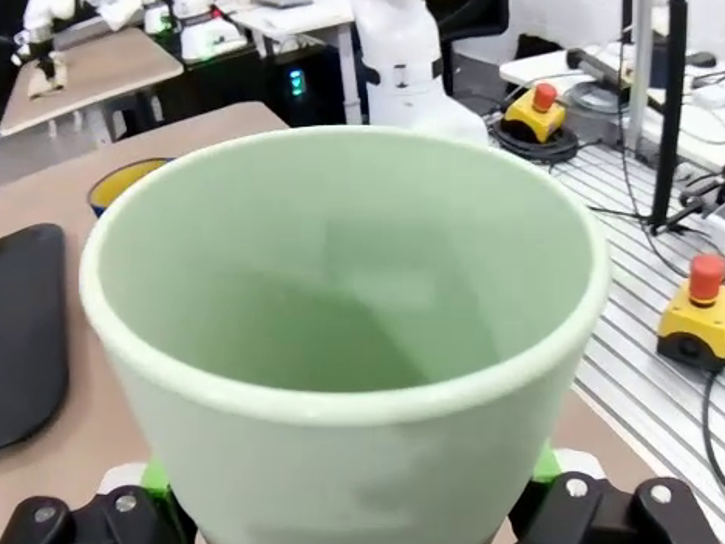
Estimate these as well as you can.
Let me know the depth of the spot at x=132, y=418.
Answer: 36.4 cm
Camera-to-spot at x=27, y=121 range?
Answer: 138.6 cm
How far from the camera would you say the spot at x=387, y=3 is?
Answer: 69.5 cm
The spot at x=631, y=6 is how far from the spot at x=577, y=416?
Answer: 122.7 cm
